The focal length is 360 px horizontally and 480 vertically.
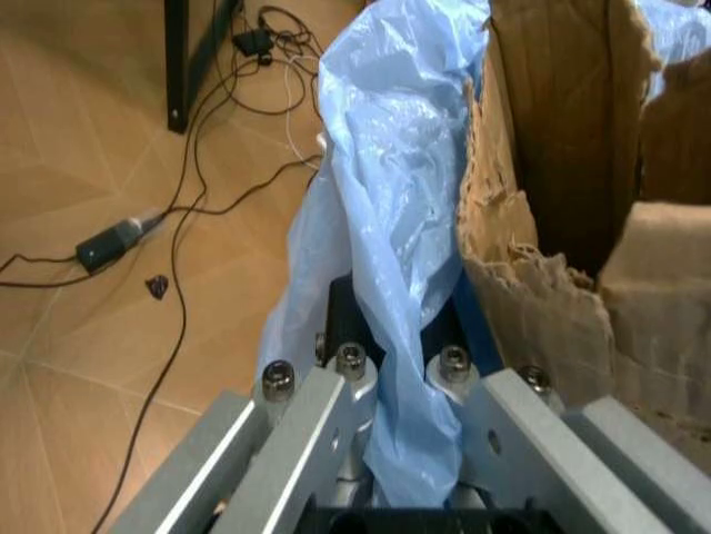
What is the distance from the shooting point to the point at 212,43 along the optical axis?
1369mm

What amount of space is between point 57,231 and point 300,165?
0.719 metres

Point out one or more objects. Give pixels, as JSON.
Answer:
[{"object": "torn cardboard box", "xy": [556, 190]}]

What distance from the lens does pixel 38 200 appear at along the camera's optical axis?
903 millimetres

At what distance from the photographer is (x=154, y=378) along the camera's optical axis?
0.819m

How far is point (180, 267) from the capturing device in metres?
0.960

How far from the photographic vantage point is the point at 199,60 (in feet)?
4.179

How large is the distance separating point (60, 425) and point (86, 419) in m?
0.042

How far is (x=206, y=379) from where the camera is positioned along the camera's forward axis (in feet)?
2.816

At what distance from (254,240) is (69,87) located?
67.8 cm

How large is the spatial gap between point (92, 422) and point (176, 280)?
30.4cm

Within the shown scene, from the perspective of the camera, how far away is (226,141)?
122.0cm

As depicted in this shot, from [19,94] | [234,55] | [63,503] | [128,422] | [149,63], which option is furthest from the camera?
[234,55]

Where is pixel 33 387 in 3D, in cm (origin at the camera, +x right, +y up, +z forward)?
(-65.7, -16.9, 73.3)

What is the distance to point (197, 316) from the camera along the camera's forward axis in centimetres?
91.8

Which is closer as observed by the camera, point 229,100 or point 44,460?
point 44,460

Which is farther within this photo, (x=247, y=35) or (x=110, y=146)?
(x=247, y=35)

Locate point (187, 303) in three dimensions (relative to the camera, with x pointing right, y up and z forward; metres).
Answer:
(-0.429, -0.051, 0.924)
